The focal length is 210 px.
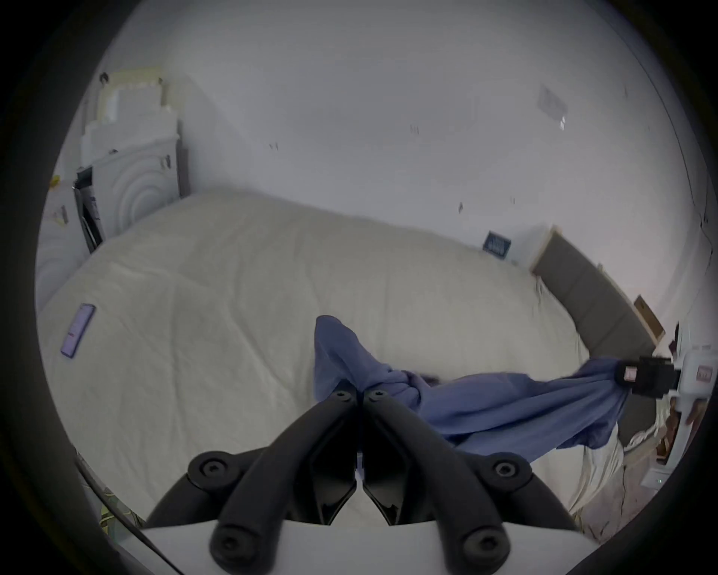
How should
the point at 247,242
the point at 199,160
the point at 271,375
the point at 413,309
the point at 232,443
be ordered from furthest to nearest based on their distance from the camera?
1. the point at 199,160
2. the point at 247,242
3. the point at 413,309
4. the point at 271,375
5. the point at 232,443

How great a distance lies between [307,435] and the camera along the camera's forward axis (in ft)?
0.20

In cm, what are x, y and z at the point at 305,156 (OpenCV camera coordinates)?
(-26.2, -63.7, 87.6)

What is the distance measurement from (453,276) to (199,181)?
1.47 metres

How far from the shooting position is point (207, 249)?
0.52 metres

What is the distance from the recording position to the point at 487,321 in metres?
0.56

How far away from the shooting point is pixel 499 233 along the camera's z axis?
1006 mm

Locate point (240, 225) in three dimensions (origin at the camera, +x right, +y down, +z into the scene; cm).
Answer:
(-43.1, -22.8, 66.7)

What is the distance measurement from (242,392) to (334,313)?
25.3 centimetres

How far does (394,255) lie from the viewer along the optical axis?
731 millimetres

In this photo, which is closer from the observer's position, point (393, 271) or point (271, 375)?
point (271, 375)

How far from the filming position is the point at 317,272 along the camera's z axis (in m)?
0.56

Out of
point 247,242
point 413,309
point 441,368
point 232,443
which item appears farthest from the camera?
point 247,242

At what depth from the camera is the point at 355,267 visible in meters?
0.62

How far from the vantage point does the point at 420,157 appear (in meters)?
0.84

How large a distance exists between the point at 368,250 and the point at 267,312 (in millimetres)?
417

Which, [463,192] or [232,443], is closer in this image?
[232,443]

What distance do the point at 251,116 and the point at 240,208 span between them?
0.52 m

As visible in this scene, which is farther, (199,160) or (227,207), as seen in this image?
(199,160)

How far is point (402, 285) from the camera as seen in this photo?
1.986 feet

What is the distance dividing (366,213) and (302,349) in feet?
2.74

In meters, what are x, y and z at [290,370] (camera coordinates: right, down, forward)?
(-0.121, 0.142, 0.340)

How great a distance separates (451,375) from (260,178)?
1190mm
